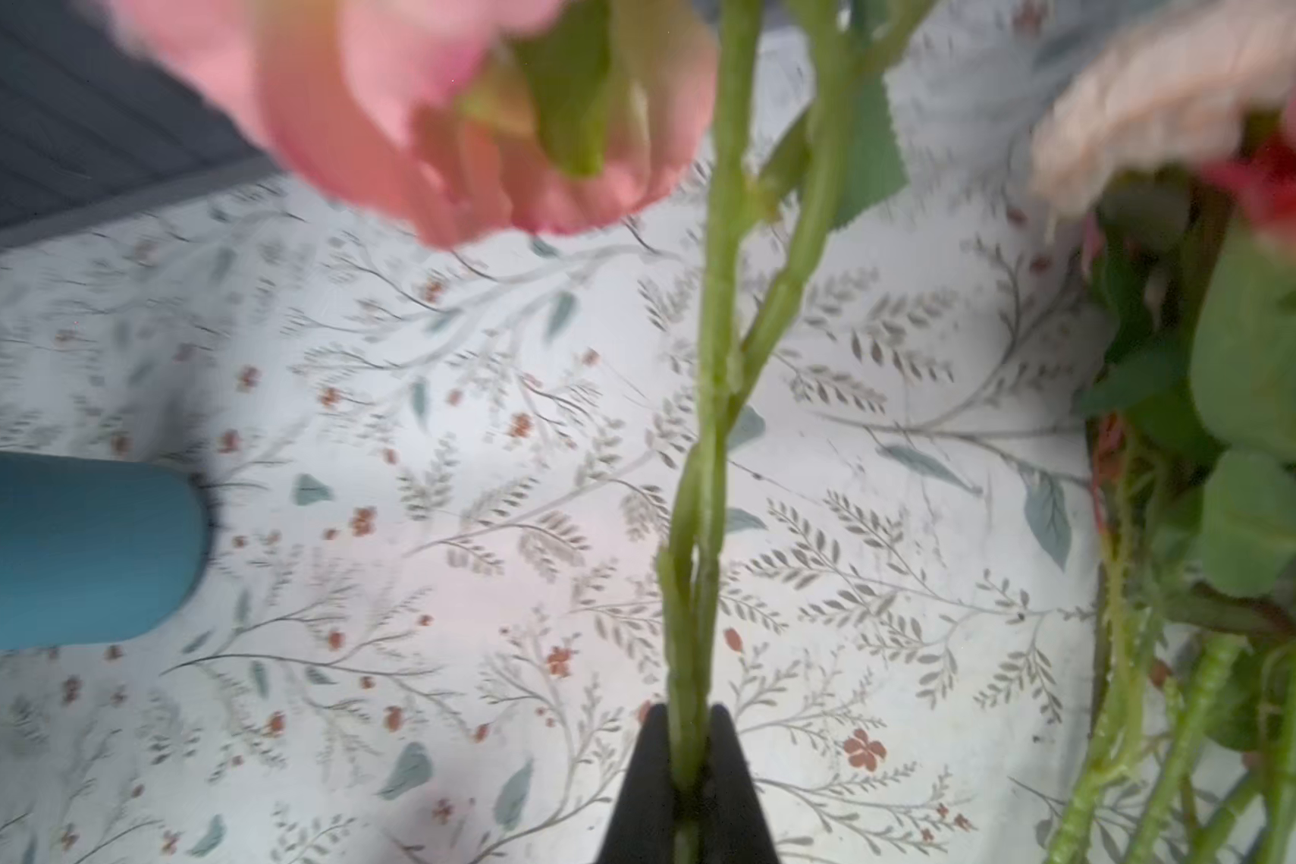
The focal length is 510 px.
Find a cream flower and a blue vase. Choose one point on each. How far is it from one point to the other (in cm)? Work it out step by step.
Cream flower: at (1153, 108), depth ≈ 14.1 cm
Blue vase: at (97, 529), depth ≈ 26.5 cm
Difference in the image plane ≈ 45.6 cm
Depth difference = 26.5 - 14.1 = 12.4 cm
Straight-line distance = √(difference in the image plane² + depth difference²) = √(45.6² + 12.4²) = 47.3 cm
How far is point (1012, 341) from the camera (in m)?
0.22
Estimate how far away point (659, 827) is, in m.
0.07
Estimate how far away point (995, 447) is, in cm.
21.1
